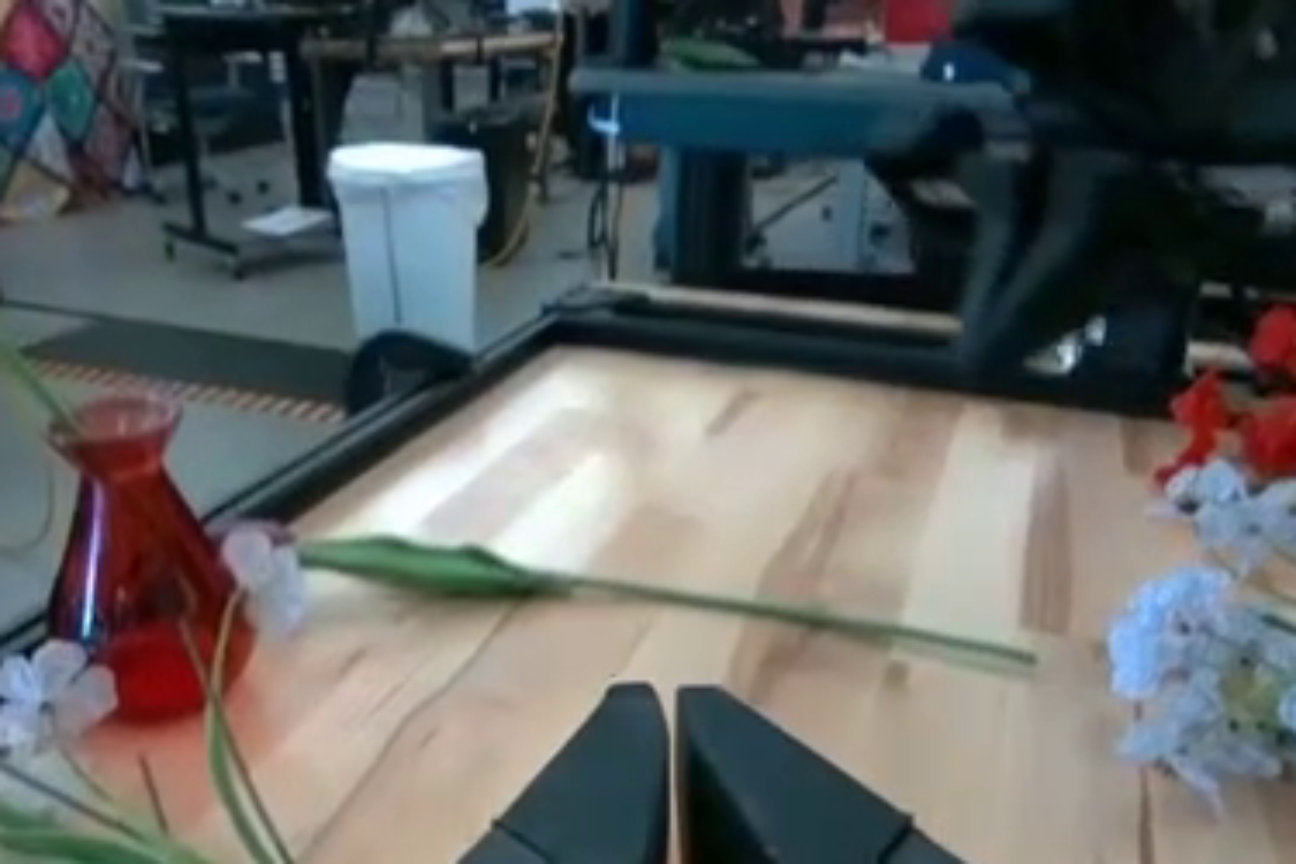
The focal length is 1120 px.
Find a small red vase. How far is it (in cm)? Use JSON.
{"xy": [139, 582], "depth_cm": 36.5}
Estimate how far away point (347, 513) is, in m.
0.528
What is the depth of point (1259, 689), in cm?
34.8
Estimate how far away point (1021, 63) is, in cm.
35.7
